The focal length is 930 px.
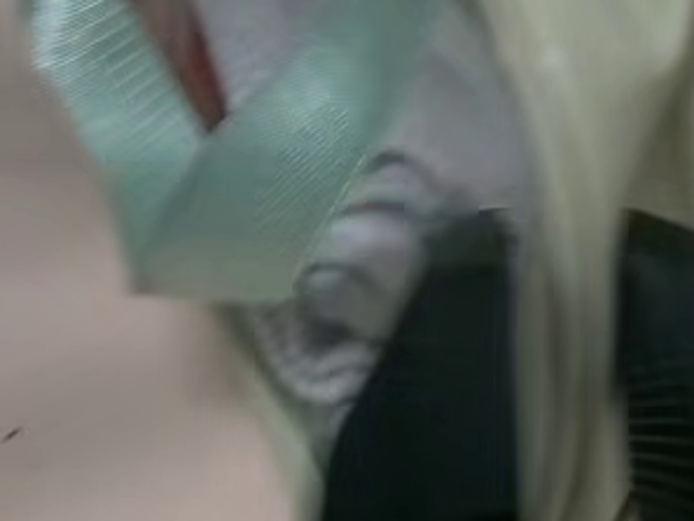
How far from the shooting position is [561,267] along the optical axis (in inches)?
3.12

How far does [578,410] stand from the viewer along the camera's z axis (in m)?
0.08

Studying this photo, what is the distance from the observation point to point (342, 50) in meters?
0.12

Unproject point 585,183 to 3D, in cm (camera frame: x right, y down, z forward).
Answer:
(2.1, -0.7, 7.9)

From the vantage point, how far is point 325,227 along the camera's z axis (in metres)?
0.13

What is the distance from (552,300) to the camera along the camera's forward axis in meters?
0.08

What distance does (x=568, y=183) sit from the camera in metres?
0.08

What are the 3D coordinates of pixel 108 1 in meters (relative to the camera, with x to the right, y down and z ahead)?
(-0.040, -0.044, 0.159)

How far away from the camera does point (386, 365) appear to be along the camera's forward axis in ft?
0.24

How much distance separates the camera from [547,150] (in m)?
0.08

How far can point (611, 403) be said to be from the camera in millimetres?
81
